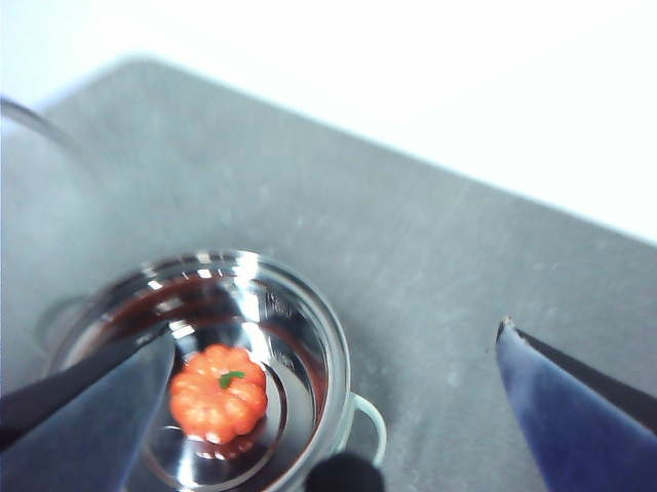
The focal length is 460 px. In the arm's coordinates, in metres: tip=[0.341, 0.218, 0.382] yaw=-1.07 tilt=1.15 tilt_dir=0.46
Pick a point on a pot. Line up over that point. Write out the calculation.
Pot: at (256, 337)
Spot straight below the gripper: below the image
Error right in the image: about -0.052 m
Error up in the image: about 0.186 m
Image right, in the arm's axes = (cos(yaw), sin(yaw)) = (cos(-1.07), sin(-1.07)) = (0.480, -0.877)
Image up, in the arm's axes = (-sin(yaw), cos(yaw)) = (0.877, 0.480)
Move = error right * image right + error up * image up = -0.052 * (0.480, -0.877) + 0.186 * (0.877, 0.480) = (0.138, 0.135) m
Goal = tip + move = (0.341, 0.218) + (0.138, 0.135) = (0.479, 0.353) m
Length of the move = sqrt(0.138^2 + 0.135^2) = 0.193 m
Lined up before the move (within 0.02 m)? 0.193 >= 0.02, so no
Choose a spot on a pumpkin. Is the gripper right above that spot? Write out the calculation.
Pumpkin: at (217, 394)
Spot straight below the gripper: below the image
Error right in the image: about -0.071 m
Error up in the image: about 0.099 m
Image right, in the arm's axes = (cos(yaw), sin(yaw)) = (cos(-1.07), sin(-1.07)) = (0.480, -0.877)
Image up, in the arm's axes = (-sin(yaw), cos(yaw)) = (0.877, 0.480)
Move = error right * image right + error up * image up = -0.071 * (0.480, -0.877) + 0.099 * (0.877, 0.480) = (0.053, 0.110) m
Goal = tip + move = (0.341, 0.218) + (0.053, 0.110) = (0.394, 0.328) m
Length of the move = sqrt(0.053^2 + 0.110^2) = 0.122 m
Lined up (within 0.02 m)? 0.122 >= 0.02, so no
